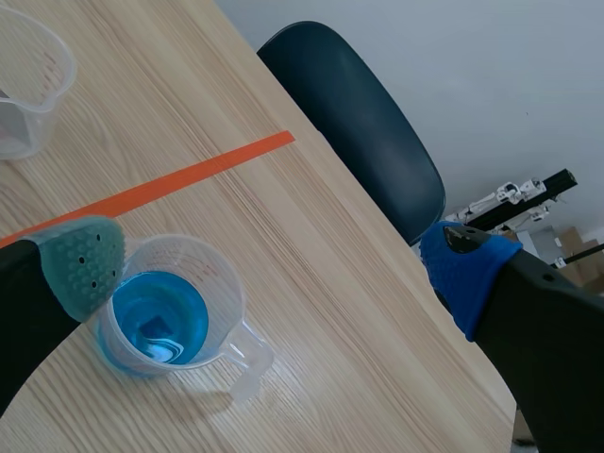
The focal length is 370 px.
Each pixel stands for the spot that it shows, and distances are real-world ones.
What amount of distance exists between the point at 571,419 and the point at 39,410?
30.5 cm

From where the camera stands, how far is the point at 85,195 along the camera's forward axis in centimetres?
33.0

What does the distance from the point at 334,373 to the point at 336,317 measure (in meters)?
0.06

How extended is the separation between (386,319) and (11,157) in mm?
435

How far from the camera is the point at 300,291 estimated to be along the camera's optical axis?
427mm

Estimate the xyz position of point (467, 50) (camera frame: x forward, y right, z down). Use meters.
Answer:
(1.179, 0.515, -0.562)

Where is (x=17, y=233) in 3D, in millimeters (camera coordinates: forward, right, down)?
(283, -226, 7)

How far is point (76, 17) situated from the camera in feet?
1.36

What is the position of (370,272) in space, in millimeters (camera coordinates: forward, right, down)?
(515, 87, 66)

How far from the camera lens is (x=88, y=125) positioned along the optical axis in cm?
36.3

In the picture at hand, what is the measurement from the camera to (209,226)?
0.39m

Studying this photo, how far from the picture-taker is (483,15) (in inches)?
42.78

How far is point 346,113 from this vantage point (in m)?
0.63

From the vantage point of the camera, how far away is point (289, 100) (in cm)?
59.1

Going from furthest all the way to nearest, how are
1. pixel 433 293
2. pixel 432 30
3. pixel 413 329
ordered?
pixel 432 30
pixel 433 293
pixel 413 329

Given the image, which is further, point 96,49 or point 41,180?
point 96,49

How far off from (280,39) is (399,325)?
1.672 ft

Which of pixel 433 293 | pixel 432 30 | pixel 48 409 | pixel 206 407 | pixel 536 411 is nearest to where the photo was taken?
pixel 536 411

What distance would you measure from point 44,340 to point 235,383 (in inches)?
10.62

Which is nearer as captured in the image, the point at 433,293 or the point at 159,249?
the point at 159,249

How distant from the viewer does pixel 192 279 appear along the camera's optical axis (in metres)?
0.30

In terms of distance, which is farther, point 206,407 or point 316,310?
point 316,310

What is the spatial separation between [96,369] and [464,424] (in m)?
0.45
